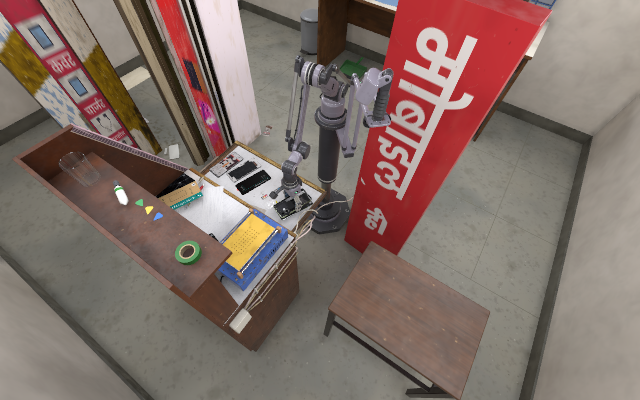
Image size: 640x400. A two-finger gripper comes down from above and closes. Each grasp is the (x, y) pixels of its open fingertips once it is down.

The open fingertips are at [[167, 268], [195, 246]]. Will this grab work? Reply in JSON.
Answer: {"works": false, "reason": "finger_hits_object"}

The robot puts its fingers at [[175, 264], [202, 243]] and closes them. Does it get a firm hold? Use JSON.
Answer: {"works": true}

